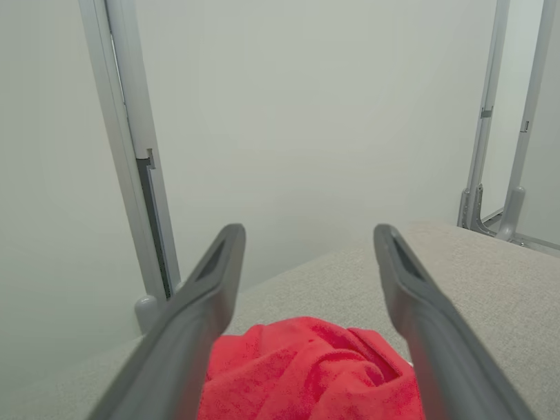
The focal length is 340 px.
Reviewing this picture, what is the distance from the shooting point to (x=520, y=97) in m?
1.04

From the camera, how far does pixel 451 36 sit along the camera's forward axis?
2.827 ft

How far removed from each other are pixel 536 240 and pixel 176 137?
4.028 ft

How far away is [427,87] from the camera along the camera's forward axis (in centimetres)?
87.0

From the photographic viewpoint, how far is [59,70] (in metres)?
0.47

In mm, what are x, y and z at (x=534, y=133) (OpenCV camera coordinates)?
(848, -257, 1030)

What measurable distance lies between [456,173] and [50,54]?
108.8 centimetres

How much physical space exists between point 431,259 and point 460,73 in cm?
74.0

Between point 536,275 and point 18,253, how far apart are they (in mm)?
710

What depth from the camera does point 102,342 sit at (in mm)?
614

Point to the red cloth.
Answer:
(306, 387)

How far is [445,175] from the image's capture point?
3.434 feet

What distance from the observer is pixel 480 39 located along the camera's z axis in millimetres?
932

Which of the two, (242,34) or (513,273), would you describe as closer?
(513,273)

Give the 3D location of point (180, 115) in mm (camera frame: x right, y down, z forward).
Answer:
(-160, -154, 571)

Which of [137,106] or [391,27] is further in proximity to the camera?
[391,27]

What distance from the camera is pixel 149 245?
2.007 ft

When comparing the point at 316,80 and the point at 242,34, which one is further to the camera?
the point at 316,80
